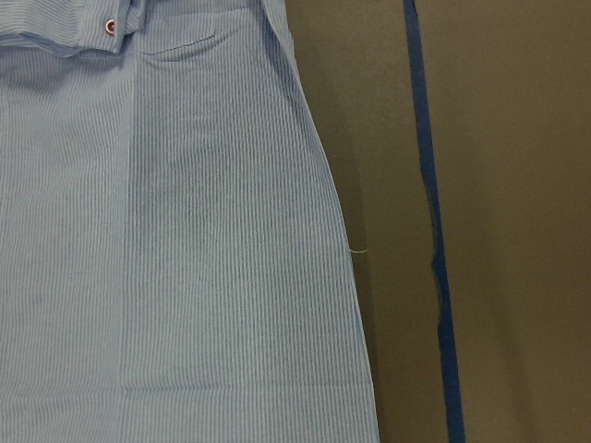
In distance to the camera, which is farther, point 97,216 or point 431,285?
point 97,216

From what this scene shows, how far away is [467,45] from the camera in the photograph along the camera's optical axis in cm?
30.8

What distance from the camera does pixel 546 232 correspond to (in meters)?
0.277

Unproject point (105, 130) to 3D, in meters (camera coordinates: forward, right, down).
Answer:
(0.315, -0.141, -0.066)

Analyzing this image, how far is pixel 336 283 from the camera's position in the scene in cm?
27.5

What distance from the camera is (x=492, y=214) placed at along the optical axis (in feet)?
0.927

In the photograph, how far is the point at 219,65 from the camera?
0.319 metres

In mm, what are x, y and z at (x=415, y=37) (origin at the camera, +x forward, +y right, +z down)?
(313, 87, -134)

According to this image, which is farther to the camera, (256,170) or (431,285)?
(256,170)

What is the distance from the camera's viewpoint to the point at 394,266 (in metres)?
0.281

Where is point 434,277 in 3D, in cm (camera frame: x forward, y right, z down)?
(27.8, 9.0, 3.7)

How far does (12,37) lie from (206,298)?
0.766 feet

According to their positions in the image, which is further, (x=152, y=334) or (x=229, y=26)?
(x=229, y=26)

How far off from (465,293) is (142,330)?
0.213 m

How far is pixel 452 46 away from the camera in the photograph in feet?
1.013

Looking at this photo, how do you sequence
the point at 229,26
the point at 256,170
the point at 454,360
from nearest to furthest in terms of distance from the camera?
the point at 454,360
the point at 256,170
the point at 229,26

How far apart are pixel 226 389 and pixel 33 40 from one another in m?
0.281

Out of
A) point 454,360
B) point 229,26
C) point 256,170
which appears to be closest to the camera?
point 454,360

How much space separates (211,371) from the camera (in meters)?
0.274

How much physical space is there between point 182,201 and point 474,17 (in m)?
0.250

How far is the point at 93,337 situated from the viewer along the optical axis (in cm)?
28.6

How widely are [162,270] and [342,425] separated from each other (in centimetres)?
15.3

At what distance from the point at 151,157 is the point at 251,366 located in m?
0.162
